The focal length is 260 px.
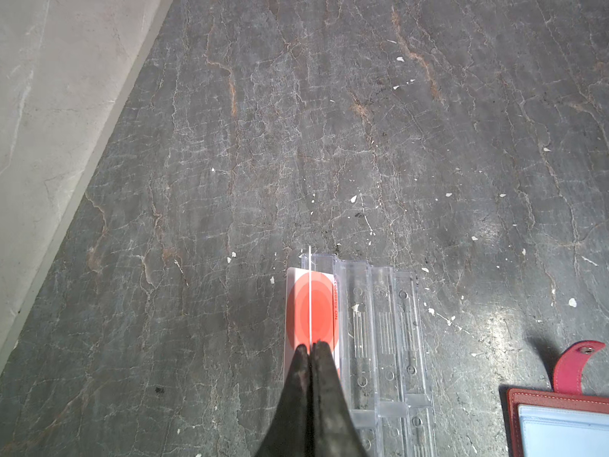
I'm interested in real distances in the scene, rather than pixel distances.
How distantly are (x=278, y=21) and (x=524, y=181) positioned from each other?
0.397 m

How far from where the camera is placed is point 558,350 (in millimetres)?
227

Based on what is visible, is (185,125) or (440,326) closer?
(440,326)

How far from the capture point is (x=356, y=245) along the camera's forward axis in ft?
0.897

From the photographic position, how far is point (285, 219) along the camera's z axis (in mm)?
291

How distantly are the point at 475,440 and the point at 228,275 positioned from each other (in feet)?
0.861

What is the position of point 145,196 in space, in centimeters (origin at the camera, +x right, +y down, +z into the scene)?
(-19.5, -3.8, 32.0)

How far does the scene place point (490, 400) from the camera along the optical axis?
222 millimetres

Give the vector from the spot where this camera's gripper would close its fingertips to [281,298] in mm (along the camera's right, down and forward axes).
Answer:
(-26, 20, 171)

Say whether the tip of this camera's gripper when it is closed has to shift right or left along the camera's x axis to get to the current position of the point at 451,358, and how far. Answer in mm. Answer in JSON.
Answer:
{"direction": "right", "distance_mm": 132}

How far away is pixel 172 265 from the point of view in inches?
11.44

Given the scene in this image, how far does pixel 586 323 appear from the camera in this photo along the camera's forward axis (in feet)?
0.752

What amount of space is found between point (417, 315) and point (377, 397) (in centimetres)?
7.8

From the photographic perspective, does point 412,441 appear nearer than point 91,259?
Yes

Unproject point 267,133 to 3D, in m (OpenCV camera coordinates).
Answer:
(-0.047, -0.116, 0.328)

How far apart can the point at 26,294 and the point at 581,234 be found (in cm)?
60.3

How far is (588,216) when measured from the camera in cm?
25.4

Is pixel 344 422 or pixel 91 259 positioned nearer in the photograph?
pixel 344 422

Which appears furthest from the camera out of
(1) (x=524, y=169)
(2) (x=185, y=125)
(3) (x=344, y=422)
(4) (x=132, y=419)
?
(2) (x=185, y=125)

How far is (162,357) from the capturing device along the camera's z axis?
0.865ft

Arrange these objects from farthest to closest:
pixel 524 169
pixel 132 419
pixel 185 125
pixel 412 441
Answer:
pixel 185 125, pixel 524 169, pixel 132 419, pixel 412 441

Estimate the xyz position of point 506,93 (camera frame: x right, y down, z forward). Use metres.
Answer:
(0.256, -0.160, 0.307)

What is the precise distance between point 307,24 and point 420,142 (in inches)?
9.80

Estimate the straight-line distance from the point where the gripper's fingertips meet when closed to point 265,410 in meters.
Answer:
0.184

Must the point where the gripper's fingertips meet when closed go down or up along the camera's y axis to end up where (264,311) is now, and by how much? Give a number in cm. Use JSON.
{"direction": "down", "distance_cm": 3.1}

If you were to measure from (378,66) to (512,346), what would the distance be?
340mm

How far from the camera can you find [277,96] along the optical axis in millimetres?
343
